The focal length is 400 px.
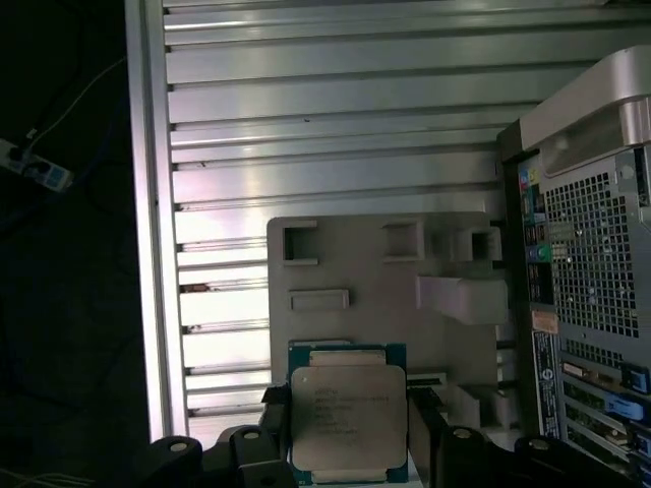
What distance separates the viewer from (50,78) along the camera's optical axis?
1.199m

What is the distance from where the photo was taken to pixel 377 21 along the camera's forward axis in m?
0.403

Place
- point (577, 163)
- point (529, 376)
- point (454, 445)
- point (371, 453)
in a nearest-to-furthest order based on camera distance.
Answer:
point (454, 445) → point (371, 453) → point (577, 163) → point (529, 376)

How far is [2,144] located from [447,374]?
1377 mm

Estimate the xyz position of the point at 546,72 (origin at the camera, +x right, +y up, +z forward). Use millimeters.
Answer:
(225, 179, 404)

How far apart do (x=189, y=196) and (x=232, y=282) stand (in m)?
0.093

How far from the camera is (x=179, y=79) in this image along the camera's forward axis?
39.5 centimetres

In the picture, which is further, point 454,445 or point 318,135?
point 318,135

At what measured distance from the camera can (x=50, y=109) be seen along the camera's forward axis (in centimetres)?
119.5

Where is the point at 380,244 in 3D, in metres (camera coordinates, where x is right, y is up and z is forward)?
(0.053, 0.004, 0.387)

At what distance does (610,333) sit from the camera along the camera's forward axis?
0.277 meters

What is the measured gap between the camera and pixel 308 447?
0.465 ft

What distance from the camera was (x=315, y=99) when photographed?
1.306 feet

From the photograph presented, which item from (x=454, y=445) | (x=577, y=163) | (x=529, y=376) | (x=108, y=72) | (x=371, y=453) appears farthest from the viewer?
(x=108, y=72)

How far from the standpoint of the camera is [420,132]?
1.313 ft

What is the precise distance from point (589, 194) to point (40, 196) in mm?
1365

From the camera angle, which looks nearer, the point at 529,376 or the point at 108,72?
the point at 529,376

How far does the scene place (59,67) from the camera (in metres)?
1.201

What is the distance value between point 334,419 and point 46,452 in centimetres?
142.5

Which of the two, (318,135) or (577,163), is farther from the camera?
(318,135)

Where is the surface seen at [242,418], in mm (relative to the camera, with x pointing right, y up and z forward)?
(-79, -162, 383)

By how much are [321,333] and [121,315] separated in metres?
1.007

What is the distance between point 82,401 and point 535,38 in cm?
137.8
